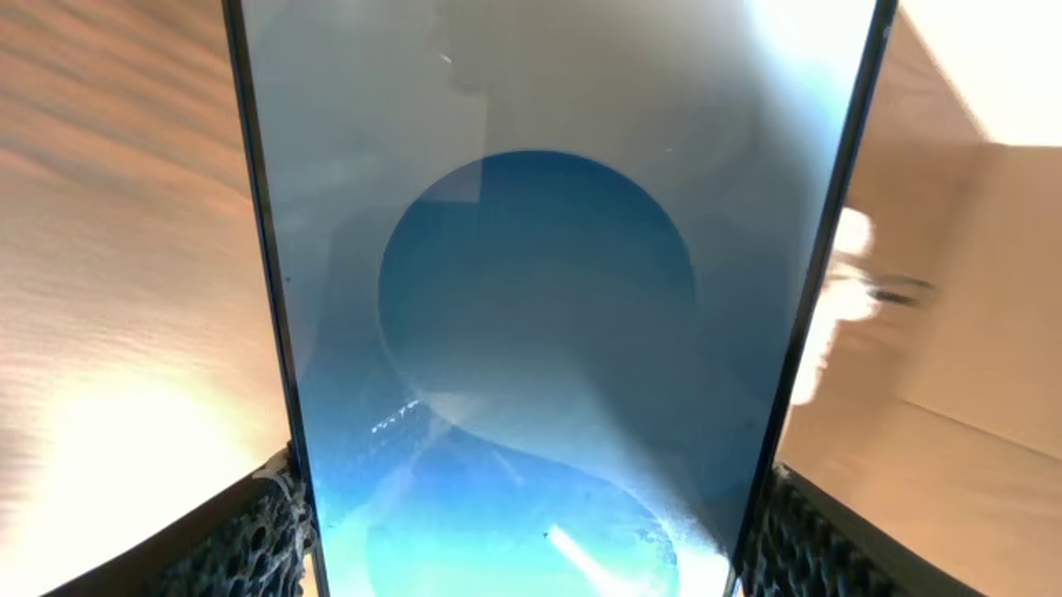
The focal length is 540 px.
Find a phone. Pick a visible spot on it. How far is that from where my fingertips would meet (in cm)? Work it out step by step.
Where the fingertips would meet: pixel (530, 489), depth ≈ 9.5 cm
Phone: pixel (551, 168), depth ≈ 7.2 cm
Forward = object depth - fingertip depth = 7.2 - 9.5 = -2.3 cm
Right of the fingertips ≈ 0.3 cm
Down from the fingertips ≈ -5.1 cm
Distance = √(forward² + right² + down²) = √((-2.3)² + 0.3² + (-5.1)²) = 5.6 cm
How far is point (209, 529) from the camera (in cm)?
6.9
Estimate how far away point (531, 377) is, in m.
0.084
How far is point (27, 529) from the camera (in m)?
0.230
